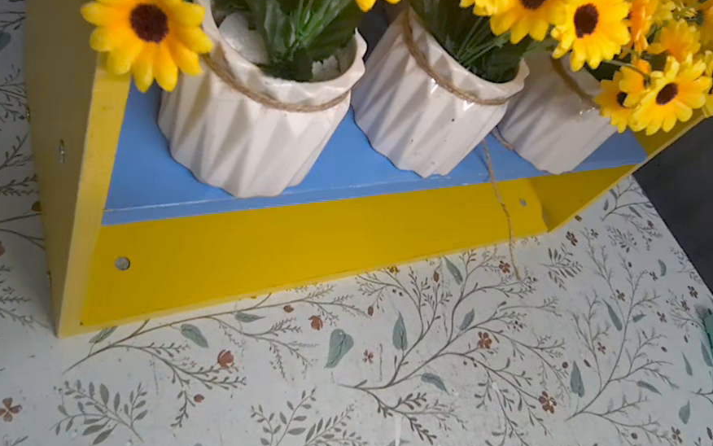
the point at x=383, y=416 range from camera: 429 mm.
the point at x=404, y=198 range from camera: 535 mm.
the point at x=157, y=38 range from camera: 165 mm.
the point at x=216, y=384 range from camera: 382 mm.
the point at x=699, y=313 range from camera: 688 mm.
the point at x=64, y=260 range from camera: 288 mm.
